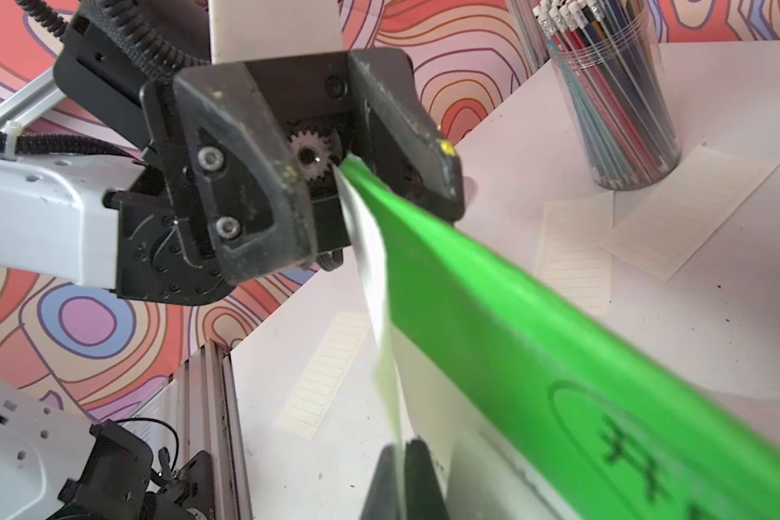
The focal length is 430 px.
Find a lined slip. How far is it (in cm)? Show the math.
Pixel: (696, 198)
Edges: (631, 264), (735, 157)
Apparent size = √((735 - 631)² + (264 - 157)²) = 149 px
Actual size ≈ 13.9 cm
Depth = focal length · actual size / apparent size = 430 · 13.9 / 149 = 40.1 cm
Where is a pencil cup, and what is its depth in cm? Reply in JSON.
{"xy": [611, 72], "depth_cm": 36.4}
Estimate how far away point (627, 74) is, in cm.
36.5
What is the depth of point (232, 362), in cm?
59.9
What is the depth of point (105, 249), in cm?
23.2
